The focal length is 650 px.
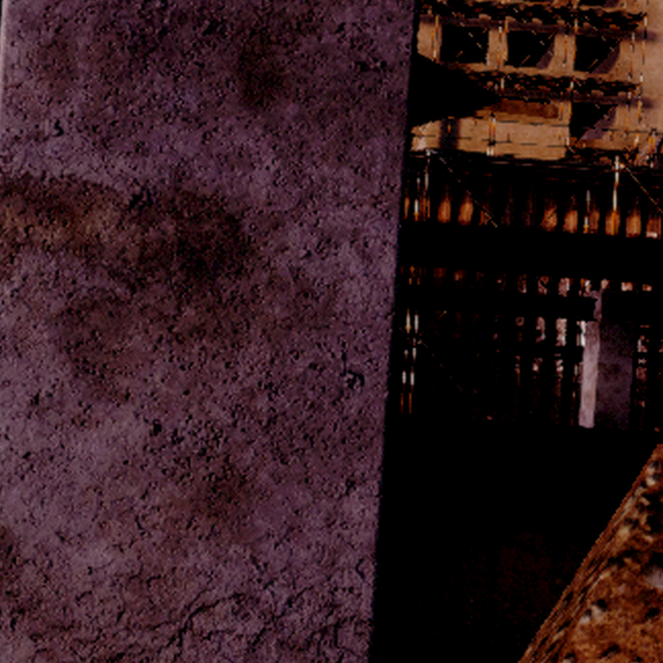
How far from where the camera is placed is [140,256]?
3.15ft

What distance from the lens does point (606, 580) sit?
8.68 ft

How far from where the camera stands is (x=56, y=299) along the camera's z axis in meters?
0.96

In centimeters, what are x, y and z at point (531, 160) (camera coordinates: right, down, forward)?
(422, -358, 1394)

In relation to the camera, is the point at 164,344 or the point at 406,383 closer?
the point at 164,344

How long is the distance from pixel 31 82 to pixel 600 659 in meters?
2.57

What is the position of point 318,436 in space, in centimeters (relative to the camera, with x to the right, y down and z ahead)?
(-2, 16, 95)

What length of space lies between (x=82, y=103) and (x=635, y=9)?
47056 millimetres

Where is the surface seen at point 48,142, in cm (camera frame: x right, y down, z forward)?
(-41, -27, 97)

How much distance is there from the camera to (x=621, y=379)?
35.9 ft

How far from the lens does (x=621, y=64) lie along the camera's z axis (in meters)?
39.9

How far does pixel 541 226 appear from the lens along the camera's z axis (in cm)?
1565

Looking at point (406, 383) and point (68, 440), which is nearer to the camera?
point (68, 440)

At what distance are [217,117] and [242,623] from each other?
0.74m

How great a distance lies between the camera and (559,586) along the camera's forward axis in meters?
8.87

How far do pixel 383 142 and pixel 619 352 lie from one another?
36.4ft

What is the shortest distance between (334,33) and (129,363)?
57cm

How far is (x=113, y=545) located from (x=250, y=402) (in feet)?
0.94

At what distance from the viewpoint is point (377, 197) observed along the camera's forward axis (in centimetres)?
97

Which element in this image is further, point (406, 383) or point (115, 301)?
point (406, 383)

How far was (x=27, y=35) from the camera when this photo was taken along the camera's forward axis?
38.3 inches
